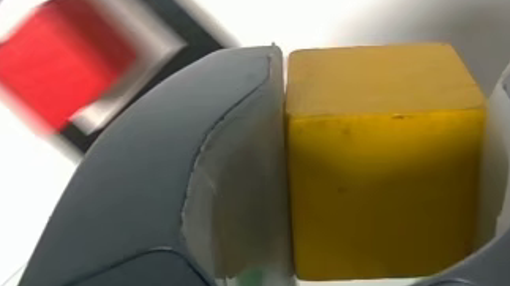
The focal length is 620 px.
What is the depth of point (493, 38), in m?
0.26
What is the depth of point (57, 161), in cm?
30.2
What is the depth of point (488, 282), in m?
0.06
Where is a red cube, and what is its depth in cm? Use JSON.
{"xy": [68, 54], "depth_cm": 23.6}
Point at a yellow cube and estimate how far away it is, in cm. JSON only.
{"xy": [384, 117], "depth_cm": 10.4}
